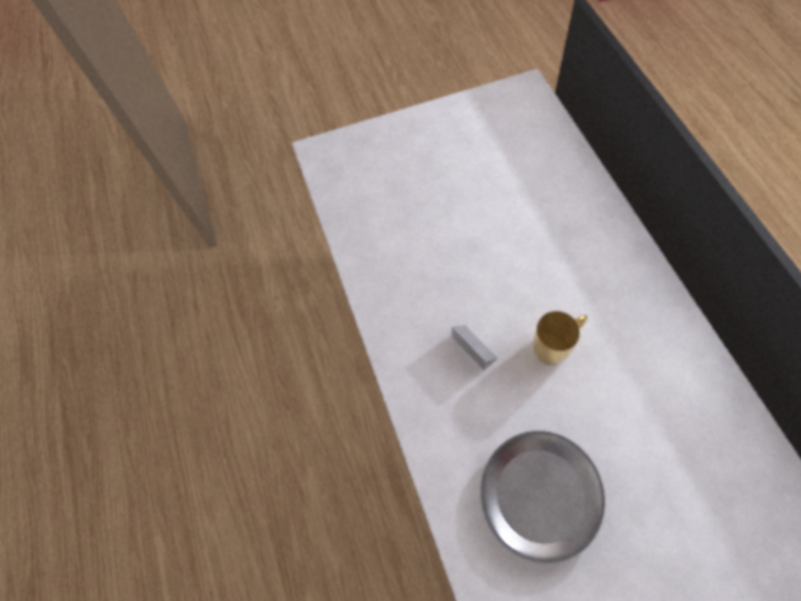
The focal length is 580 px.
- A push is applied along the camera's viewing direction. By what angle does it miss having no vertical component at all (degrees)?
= 64
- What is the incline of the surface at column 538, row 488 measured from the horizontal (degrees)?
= 0
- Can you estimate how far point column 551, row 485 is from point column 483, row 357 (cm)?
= 24.1
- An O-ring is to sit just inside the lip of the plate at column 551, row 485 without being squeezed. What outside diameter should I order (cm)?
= 20.1
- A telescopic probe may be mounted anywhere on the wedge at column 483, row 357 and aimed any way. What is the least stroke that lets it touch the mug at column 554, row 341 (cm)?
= 6.8
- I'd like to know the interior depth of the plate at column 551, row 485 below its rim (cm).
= 2.1
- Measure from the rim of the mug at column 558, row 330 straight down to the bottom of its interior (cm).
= 8.8
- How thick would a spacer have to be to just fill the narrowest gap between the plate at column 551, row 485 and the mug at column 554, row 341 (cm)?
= 12.3
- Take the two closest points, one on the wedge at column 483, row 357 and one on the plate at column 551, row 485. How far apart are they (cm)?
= 13.1
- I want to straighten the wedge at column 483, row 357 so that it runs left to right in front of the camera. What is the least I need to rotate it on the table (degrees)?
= 50
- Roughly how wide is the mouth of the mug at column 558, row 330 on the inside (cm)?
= 7.4
